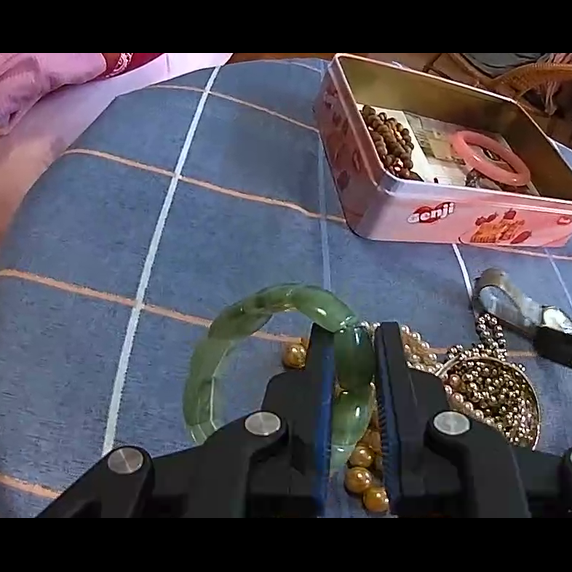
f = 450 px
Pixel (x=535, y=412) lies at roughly 18.6 centimeters from the camera.
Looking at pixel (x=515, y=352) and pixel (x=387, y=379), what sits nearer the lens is pixel (x=387, y=379).
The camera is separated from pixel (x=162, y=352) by 17.8 centimeters.
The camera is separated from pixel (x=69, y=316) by 17.3 centimeters.
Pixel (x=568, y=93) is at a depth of 99.8 centimeters.
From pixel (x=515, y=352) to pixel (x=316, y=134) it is 20.2 centimeters.
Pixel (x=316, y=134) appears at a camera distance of 31.2 centimeters.
